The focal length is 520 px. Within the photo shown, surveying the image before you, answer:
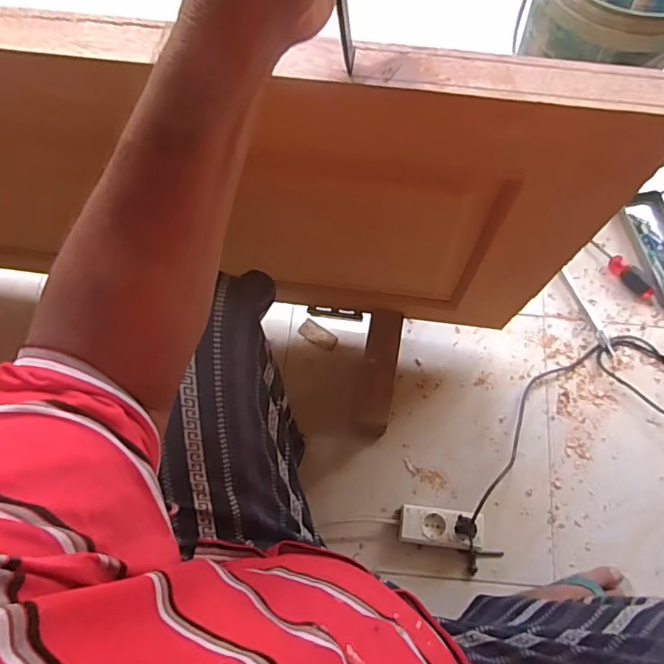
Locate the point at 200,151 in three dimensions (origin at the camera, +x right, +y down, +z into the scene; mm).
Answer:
(-67, -93, 279)

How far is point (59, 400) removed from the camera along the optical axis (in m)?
0.300

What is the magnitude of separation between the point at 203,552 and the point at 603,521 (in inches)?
28.49

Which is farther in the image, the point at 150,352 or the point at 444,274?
the point at 444,274

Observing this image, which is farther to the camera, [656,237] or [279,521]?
[656,237]

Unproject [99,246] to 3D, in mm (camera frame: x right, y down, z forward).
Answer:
(-128, -47, 301)

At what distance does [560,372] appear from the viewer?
3.175 feet

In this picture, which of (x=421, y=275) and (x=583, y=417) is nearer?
(x=421, y=275)

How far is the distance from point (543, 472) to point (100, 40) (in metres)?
0.872

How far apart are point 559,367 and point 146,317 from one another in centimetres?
85.6

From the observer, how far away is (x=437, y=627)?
46.1 centimetres

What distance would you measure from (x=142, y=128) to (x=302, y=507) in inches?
15.68

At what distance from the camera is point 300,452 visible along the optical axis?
0.640m

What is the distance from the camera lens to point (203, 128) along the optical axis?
0.897 ft

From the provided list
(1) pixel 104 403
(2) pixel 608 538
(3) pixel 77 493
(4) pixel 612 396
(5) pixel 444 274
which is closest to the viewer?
(3) pixel 77 493

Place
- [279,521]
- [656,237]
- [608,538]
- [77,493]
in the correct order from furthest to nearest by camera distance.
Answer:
[656,237] > [608,538] > [279,521] > [77,493]

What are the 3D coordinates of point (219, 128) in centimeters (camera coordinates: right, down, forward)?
(-5.7, -10.4, 27.7)

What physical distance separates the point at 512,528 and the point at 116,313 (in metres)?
0.783

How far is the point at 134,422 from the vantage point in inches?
12.80

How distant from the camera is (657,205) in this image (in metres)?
1.098

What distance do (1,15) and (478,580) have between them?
0.906 metres

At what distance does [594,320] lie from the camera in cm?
99.1

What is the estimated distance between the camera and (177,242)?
30.1 centimetres
